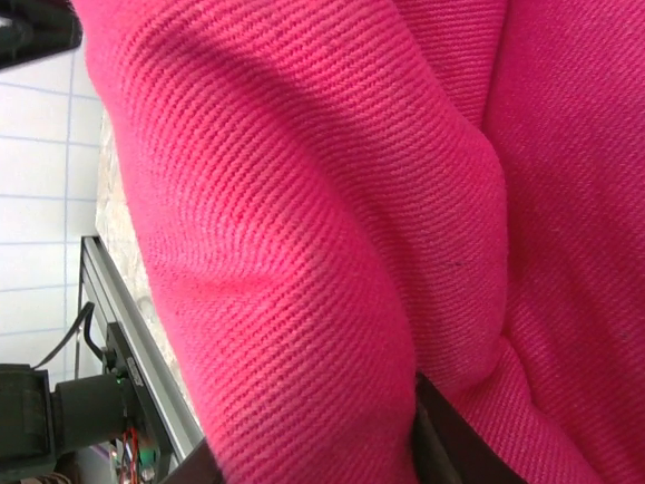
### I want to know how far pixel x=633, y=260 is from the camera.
9.2 cm

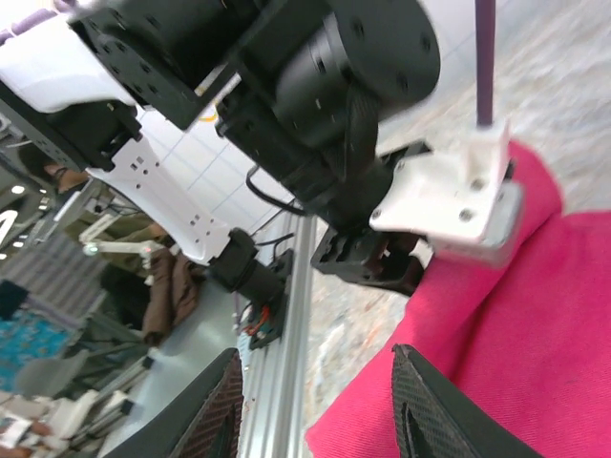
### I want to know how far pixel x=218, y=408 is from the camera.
7.2 cm

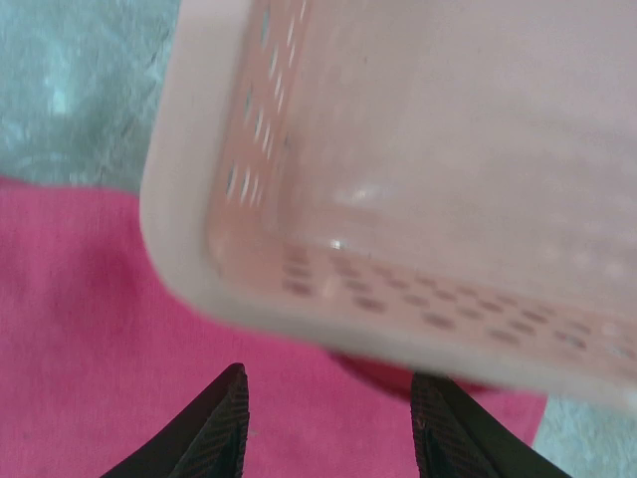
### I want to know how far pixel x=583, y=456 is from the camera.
16.7 cm

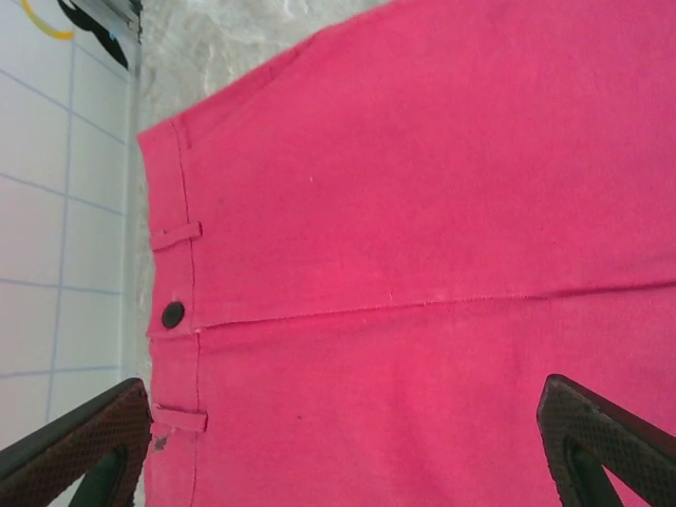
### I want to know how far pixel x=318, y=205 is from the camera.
30.0 cm

